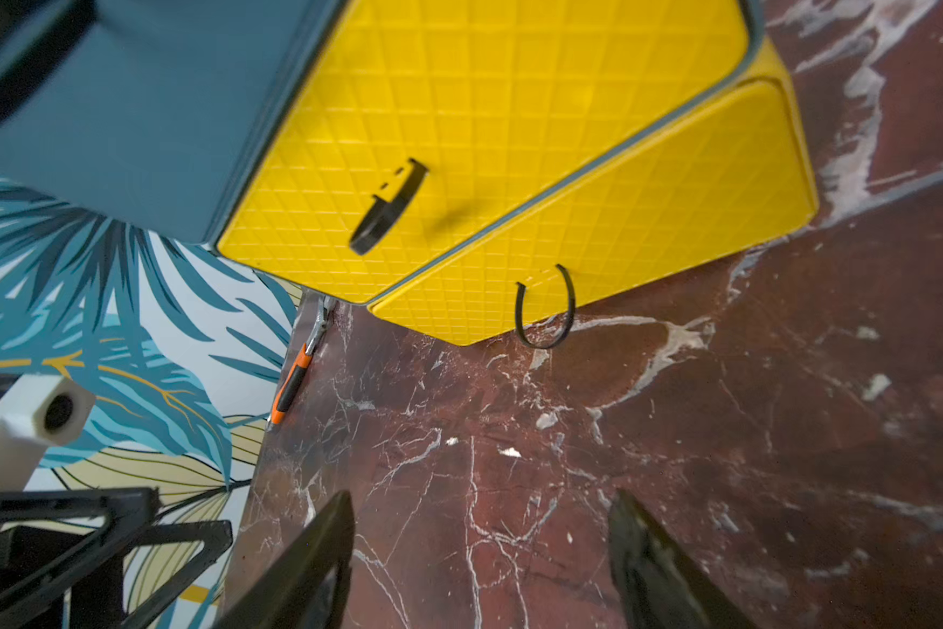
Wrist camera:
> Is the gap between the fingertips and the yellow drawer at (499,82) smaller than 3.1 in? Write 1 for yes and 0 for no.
0
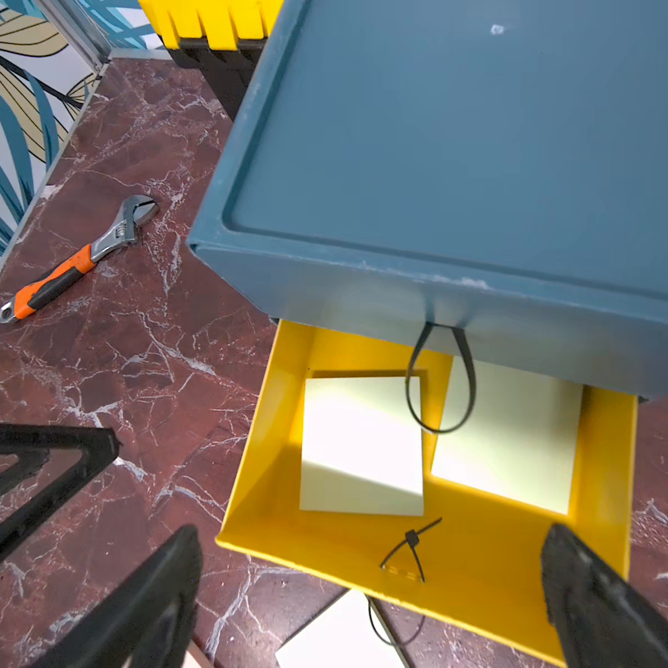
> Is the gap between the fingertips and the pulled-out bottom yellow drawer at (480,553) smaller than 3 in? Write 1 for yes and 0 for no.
0
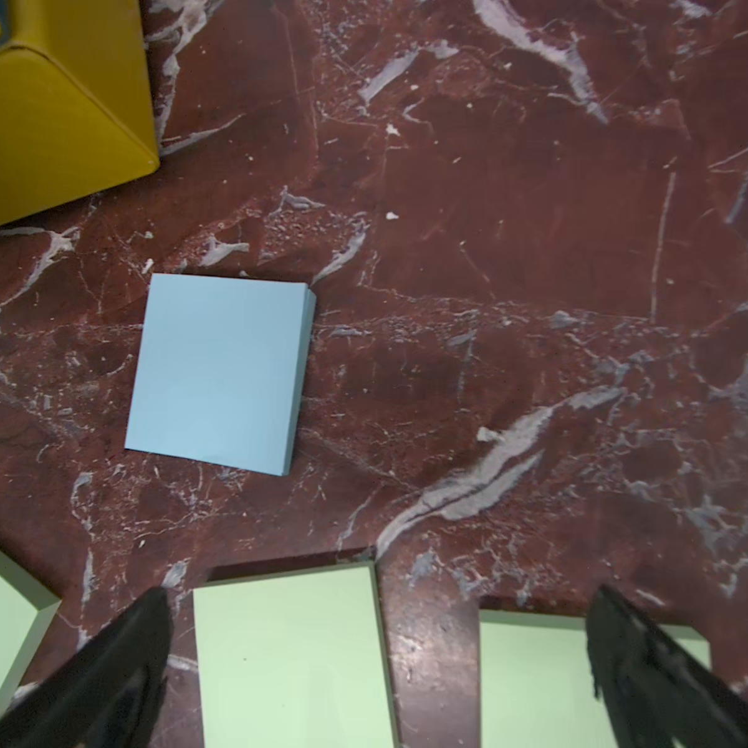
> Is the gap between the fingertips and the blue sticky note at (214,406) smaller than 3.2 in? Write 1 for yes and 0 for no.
0
